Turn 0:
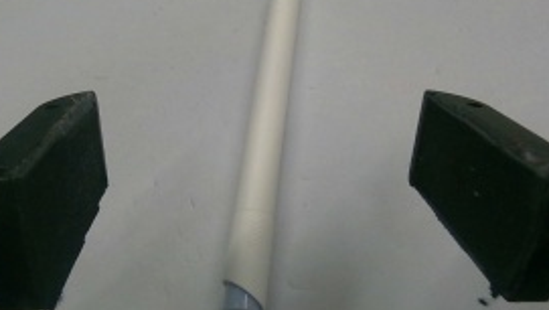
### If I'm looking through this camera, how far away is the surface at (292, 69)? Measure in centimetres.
17.8 centimetres

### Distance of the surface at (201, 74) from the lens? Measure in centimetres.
18.6 centimetres

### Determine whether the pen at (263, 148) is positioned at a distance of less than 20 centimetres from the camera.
yes

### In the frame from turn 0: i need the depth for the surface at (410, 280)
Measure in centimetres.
12.6 centimetres

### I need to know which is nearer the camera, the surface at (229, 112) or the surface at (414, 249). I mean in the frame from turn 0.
the surface at (414, 249)

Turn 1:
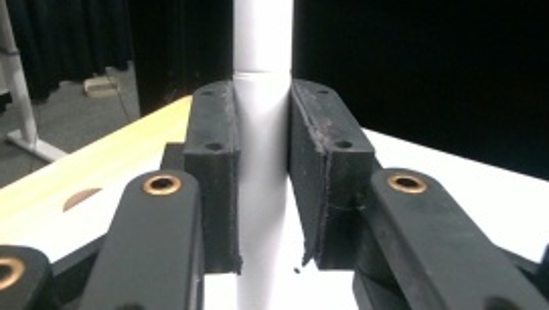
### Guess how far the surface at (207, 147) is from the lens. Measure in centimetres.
8.3 centimetres

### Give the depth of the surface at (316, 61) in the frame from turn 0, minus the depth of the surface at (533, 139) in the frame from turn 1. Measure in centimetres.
-39.0 centimetres

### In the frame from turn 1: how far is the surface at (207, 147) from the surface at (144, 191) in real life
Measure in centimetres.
1.6 centimetres

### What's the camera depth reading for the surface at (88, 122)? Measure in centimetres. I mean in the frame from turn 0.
9.6 centimetres

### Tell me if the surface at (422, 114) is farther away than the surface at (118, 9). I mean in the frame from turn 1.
no

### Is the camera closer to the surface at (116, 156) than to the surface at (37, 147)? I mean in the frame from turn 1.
yes

